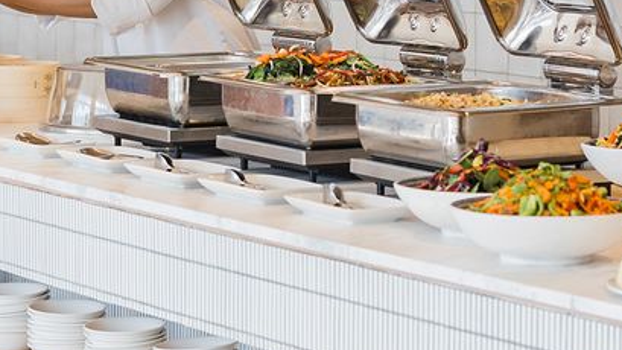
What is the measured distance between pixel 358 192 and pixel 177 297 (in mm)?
368

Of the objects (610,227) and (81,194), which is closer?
(610,227)

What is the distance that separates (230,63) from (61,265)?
27.5 inches

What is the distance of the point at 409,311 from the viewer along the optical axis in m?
2.80

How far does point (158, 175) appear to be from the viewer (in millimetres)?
3462

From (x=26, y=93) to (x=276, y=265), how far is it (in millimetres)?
1426

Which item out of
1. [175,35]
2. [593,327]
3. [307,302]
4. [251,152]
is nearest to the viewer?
[593,327]

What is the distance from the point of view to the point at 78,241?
11.5 ft

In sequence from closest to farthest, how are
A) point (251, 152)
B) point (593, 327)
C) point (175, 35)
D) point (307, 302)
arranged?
point (593, 327)
point (307, 302)
point (251, 152)
point (175, 35)

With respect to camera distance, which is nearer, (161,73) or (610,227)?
(610,227)

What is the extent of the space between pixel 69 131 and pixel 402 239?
1.27 meters

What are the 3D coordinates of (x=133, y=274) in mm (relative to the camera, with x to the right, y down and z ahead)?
(-322, 181, 3386)

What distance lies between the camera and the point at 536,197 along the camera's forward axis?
8.92 ft

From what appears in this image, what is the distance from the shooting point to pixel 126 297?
3.41m

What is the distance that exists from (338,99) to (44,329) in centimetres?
74

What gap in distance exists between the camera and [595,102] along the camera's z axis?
330cm

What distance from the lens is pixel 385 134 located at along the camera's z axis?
326 cm

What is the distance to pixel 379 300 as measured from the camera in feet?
9.35

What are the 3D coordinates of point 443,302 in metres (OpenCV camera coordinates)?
(0.19, 0.18, 2.74)

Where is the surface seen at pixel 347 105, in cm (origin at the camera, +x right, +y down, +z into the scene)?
(7, -13, 347)

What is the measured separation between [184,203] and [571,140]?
2.23 feet

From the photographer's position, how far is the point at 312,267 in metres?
2.98

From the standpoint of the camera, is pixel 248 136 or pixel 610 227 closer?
pixel 610 227
